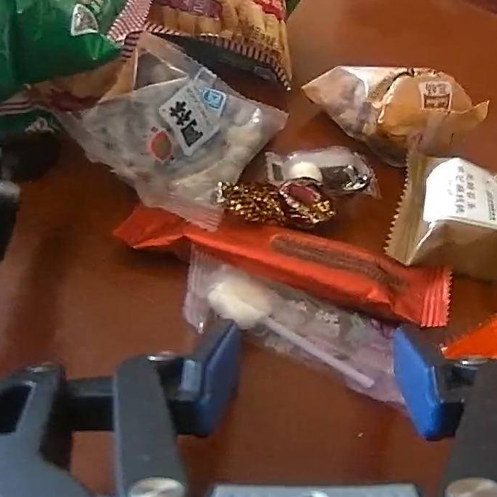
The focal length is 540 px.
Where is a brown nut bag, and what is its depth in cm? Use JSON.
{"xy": [460, 218], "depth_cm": 19.8}
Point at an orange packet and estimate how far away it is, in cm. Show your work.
Pixel: (334, 271)
Endpoints: (126, 220), (449, 302)
Size in the image = sqrt((449 - 126)**2 + (302 - 220)**2) = 333 px
Actual size ~ 12.4 cm
Depth = focal length * actual size / size in the image = 540 * 12.4 / 333 = 20.1 cm
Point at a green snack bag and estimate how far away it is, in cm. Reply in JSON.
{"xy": [42, 40], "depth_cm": 18.1}
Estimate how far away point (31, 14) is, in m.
0.179
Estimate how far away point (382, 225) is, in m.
0.231
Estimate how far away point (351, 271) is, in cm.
19.1
